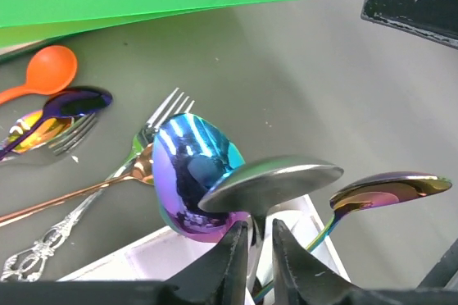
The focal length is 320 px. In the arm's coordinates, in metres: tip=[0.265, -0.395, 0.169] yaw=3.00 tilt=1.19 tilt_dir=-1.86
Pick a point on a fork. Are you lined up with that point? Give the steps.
Fork: pixel (25, 266)
Spot straight below the gripper: (202, 254)
Gap right in the image ~ -0.133 m
Gap up in the image ~ -0.013 m
Image right, in the arm's axes = (cos(yaw), sin(yaw)) = (cos(3.00), sin(3.00)) = (-0.990, 0.141)
Image up, in the arm's axes = (-sin(yaw), cos(yaw)) = (-0.141, -0.990)
Move = gap right * image right + gap up * image up = -0.133 * (-0.990, 0.141) + (-0.013) * (-0.141, -0.990) = (0.134, -0.006) m
Target = tip + move = (0.265, -0.395) + (0.134, -0.006) = (0.399, -0.401) m
Length of the move = sqrt(0.134**2 + (-0.006)**2) = 0.134 m
Lined up (within 0.02 m)? 0.134 >= 0.02, so no
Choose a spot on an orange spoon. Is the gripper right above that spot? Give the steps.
Orange spoon: pixel (52, 67)
Spot straight below the gripper: (202, 254)
Gap right in the image ~ -0.136 m
Gap up in the image ~ 0.145 m
Image right, in the arm's axes = (cos(yaw), sin(yaw)) = (cos(3.00), sin(3.00)) = (-0.990, 0.141)
Image up, in the arm's axes = (-sin(yaw), cos(yaw)) = (-0.141, -0.990)
Move = gap right * image right + gap up * image up = -0.136 * (-0.990, 0.141) + 0.145 * (-0.141, -0.990) = (0.114, -0.163) m
Target = tip + move = (0.265, -0.395) + (0.114, -0.163) = (0.379, -0.558) m
Length of the move = sqrt(0.114**2 + (-0.163)**2) = 0.199 m
Lined up (within 0.02 m)? 0.199 >= 0.02, so no
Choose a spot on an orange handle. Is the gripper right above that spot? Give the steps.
Orange handle: pixel (11, 93)
Spot straight below the gripper: (202, 254)
Gap right in the image ~ -0.163 m
Gap up in the image ~ 0.120 m
Image right, in the arm's axes = (cos(yaw), sin(yaw)) = (cos(3.00), sin(3.00)) = (-0.990, 0.141)
Image up, in the arm's axes = (-sin(yaw), cos(yaw)) = (-0.141, -0.990)
Move = gap right * image right + gap up * image up = -0.163 * (-0.990, 0.141) + 0.120 * (-0.141, -0.990) = (0.144, -0.142) m
Target = tip + move = (0.265, -0.395) + (0.144, -0.142) = (0.409, -0.537) m
Length of the move = sqrt(0.144**2 + (-0.142)**2) = 0.202 m
Lined up (within 0.02 m)? 0.202 >= 0.02, so no
